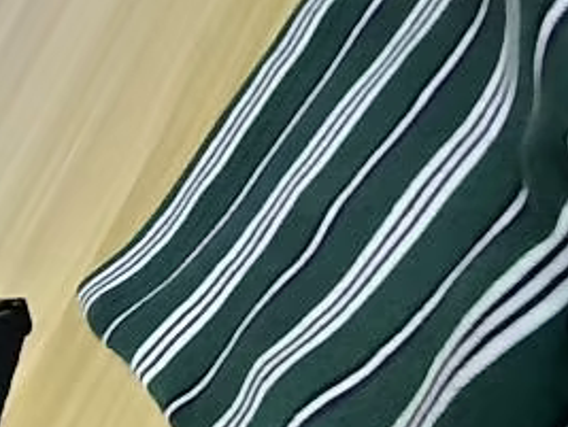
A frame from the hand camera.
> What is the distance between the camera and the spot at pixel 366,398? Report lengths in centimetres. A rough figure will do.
10 centimetres
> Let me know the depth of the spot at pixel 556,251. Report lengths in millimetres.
86 millimetres
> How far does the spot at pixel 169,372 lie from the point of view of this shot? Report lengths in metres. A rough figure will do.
0.16 metres
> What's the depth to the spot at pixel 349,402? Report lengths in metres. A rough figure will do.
0.11 metres
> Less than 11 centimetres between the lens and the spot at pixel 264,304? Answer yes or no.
No
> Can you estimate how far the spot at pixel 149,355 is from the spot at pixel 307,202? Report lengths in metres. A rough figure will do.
0.06 metres
